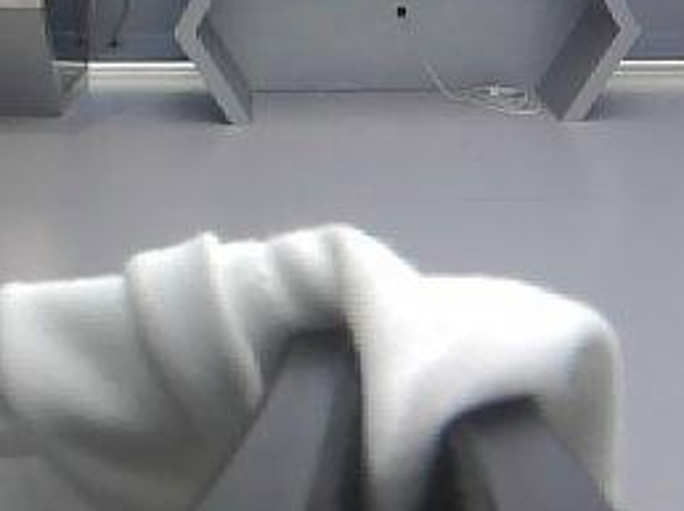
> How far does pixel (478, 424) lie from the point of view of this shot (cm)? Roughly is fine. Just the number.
10
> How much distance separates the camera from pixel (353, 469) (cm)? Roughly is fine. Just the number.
10
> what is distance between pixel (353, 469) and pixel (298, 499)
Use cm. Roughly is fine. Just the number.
1
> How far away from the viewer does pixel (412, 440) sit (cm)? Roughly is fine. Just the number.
10
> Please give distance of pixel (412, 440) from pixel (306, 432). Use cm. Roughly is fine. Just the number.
1
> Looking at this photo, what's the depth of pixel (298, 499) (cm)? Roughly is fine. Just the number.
9
